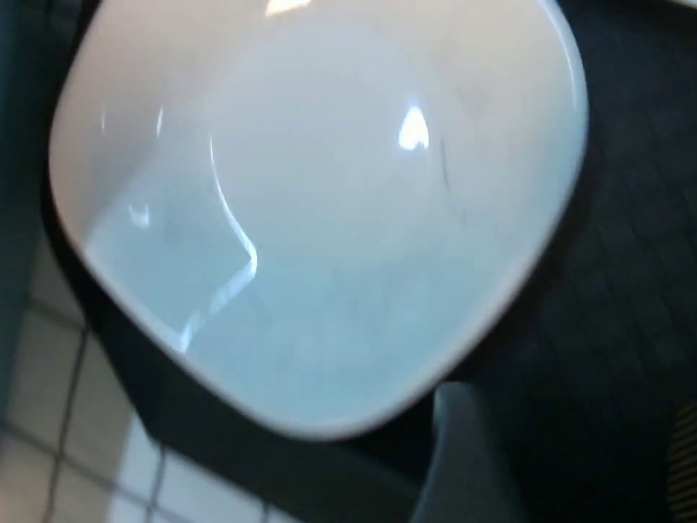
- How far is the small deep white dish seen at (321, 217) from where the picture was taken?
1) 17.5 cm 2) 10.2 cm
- 1
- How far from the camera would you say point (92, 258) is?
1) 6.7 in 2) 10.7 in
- 1
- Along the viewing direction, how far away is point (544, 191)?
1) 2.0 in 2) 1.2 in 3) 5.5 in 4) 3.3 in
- 3
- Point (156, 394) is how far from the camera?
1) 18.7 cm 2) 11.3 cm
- 1
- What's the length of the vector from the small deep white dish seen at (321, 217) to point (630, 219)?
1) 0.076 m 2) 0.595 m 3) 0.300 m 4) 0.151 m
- 1
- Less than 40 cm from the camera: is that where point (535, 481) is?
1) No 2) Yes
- 2
